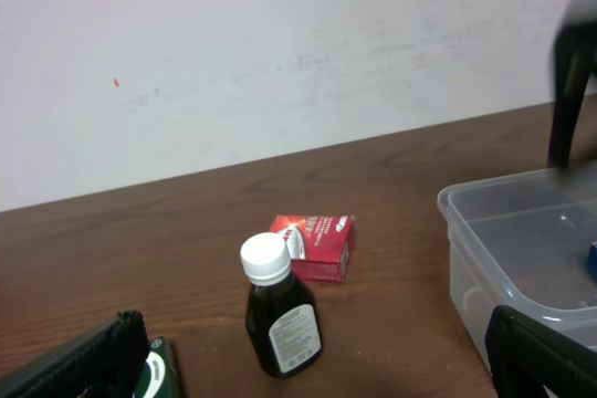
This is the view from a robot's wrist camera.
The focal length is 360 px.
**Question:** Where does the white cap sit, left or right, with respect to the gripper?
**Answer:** Left

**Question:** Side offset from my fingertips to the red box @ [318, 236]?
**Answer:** 1.1cm to the right

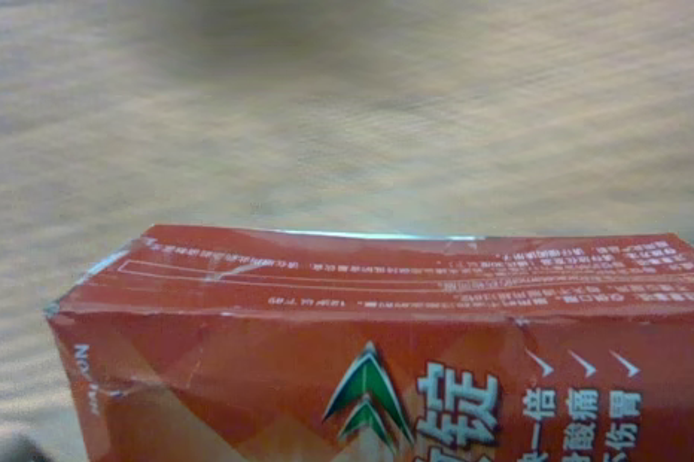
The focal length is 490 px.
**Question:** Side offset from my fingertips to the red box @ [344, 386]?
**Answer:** 0.5cm to the left

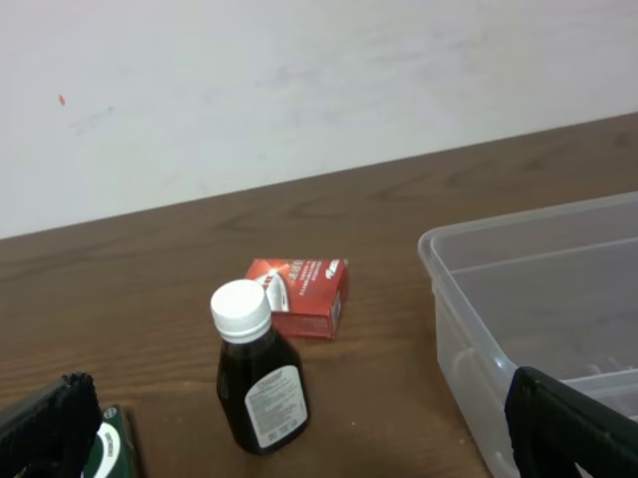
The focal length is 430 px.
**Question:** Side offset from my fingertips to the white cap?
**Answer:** 2.6cm to the left

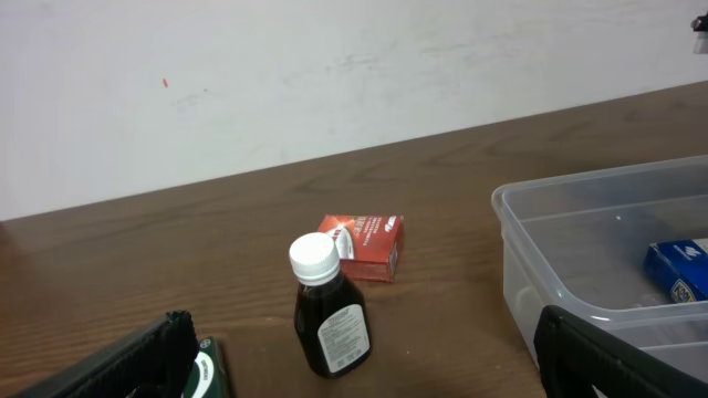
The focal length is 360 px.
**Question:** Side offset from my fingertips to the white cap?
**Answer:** 2.6cm to the left

